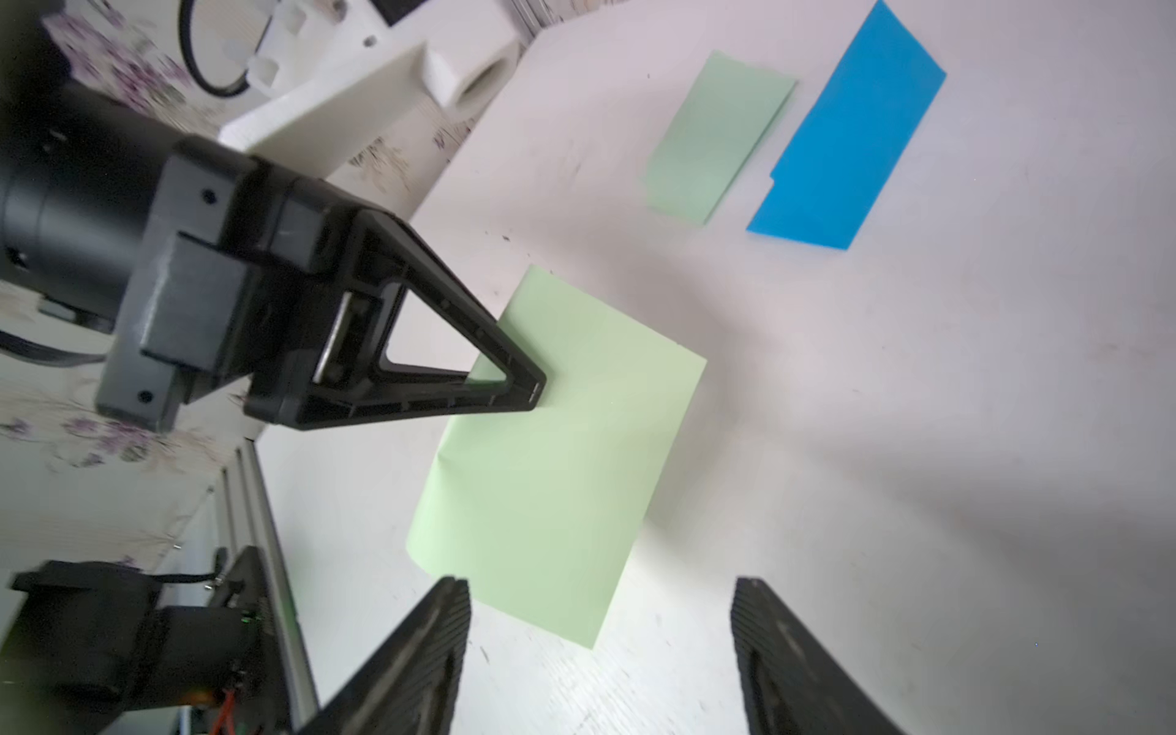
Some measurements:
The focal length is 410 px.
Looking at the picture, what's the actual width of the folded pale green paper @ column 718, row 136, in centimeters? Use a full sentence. The span of the folded pale green paper @ column 718, row 136 from edge to edge is 5.9 cm.
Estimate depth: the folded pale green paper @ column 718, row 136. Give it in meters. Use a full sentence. Along the camera's viewing axis, the folded pale green paper @ column 718, row 136 is 0.296 m out.
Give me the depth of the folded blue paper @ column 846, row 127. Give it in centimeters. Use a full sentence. The folded blue paper @ column 846, row 127 sits 22.2 cm from the camera.
